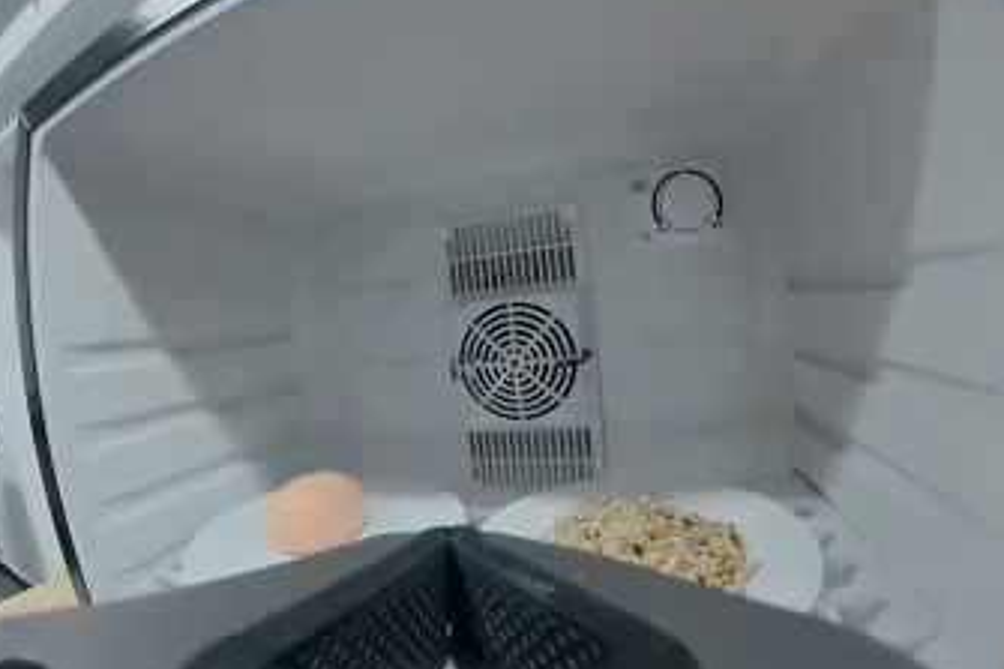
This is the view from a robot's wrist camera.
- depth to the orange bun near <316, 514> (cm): 22
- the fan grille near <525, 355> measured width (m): 0.08
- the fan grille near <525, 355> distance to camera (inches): 12
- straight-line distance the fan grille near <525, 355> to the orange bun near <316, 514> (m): 0.16
